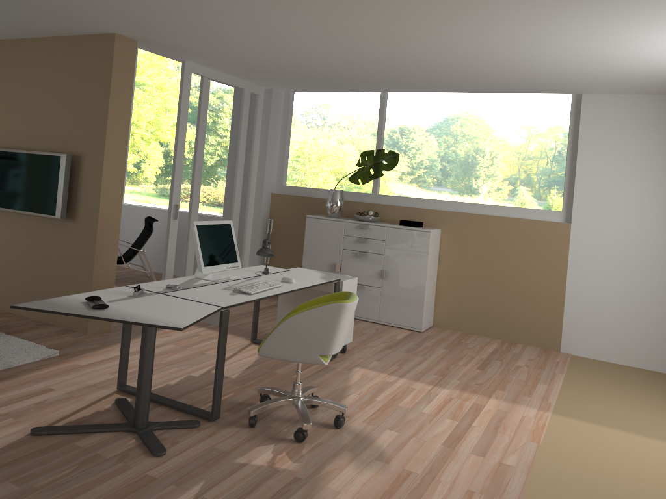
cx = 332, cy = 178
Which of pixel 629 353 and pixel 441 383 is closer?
pixel 441 383

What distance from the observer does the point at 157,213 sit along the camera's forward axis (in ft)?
27.2

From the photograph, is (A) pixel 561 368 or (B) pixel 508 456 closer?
(B) pixel 508 456

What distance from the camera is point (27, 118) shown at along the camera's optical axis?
5.45 m

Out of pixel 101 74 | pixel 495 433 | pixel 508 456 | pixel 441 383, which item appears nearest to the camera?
pixel 508 456

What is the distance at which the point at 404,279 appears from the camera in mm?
6162

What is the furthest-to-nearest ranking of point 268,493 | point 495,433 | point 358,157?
point 358,157
point 495,433
point 268,493

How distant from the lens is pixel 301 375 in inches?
173

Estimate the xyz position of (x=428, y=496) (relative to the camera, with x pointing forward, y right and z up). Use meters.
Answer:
(2.81, 0.47, -1.56)

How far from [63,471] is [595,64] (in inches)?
177

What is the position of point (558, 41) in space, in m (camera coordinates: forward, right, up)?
(4.02, 1.58, 0.97)

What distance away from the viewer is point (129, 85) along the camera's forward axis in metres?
5.16

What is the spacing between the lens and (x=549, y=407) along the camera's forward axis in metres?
4.17

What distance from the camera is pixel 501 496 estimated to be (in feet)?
9.41

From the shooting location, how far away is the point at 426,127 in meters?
6.64

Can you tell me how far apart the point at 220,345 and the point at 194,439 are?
52 cm

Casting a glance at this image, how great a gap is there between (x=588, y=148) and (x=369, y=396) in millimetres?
3405

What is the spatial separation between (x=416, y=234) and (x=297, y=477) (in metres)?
3.55

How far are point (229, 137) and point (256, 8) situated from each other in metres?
2.98

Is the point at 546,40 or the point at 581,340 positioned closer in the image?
the point at 546,40

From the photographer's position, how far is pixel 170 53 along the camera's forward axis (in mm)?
5647

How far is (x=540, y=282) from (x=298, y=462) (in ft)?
12.2

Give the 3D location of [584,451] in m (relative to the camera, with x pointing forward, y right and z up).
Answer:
(3.47, 1.53, -1.66)
